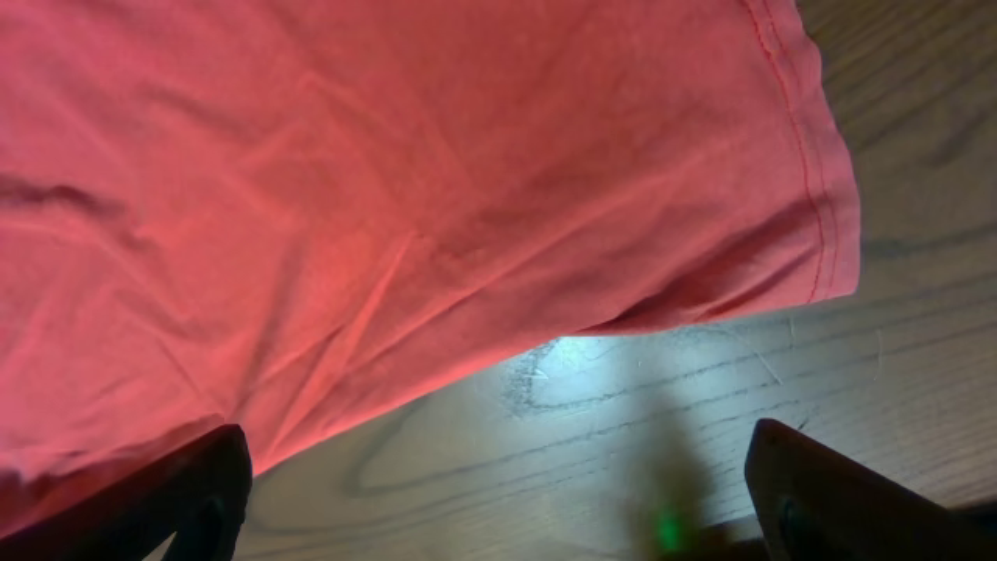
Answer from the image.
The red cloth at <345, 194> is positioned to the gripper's left.
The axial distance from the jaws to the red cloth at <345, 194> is 7 in.
